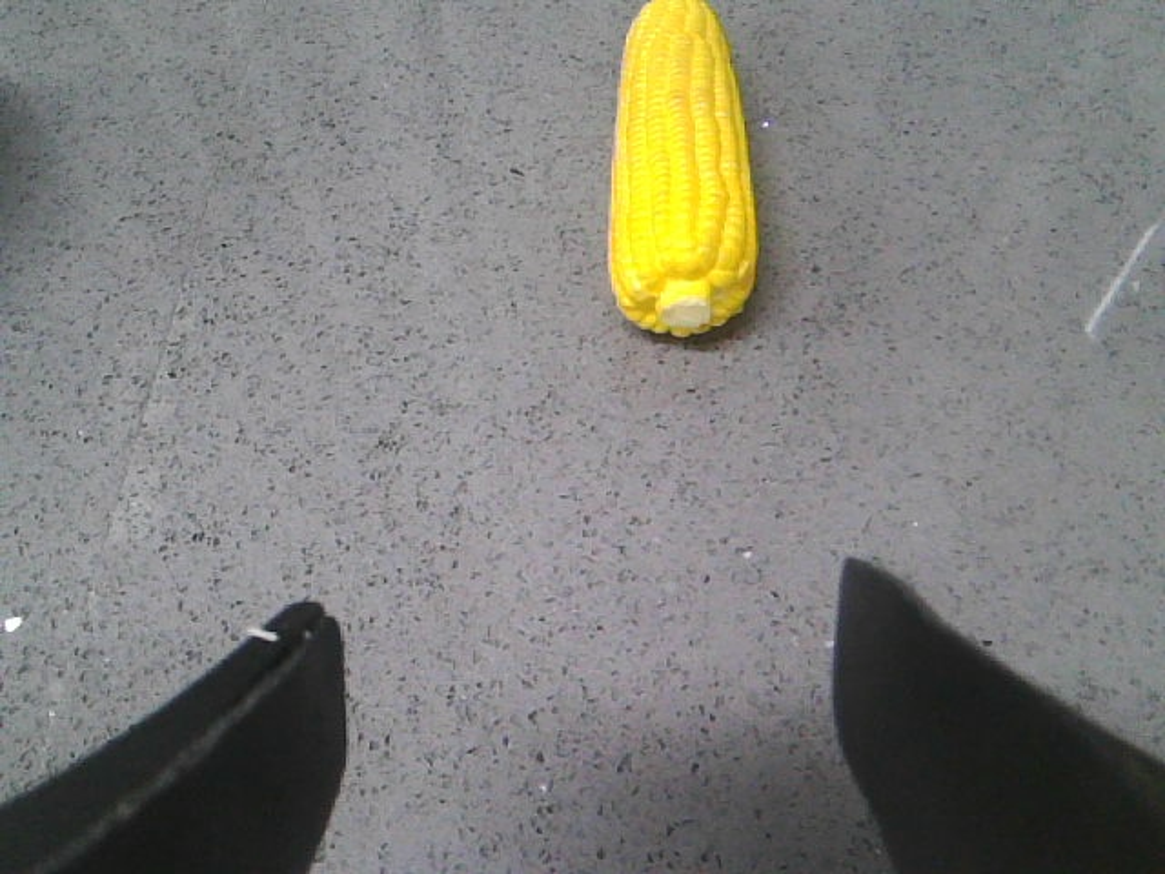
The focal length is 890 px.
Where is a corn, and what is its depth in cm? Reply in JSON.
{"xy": [681, 241], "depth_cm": 28.5}
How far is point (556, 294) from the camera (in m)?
0.332
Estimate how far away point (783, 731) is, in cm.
24.7
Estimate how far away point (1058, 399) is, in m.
0.303
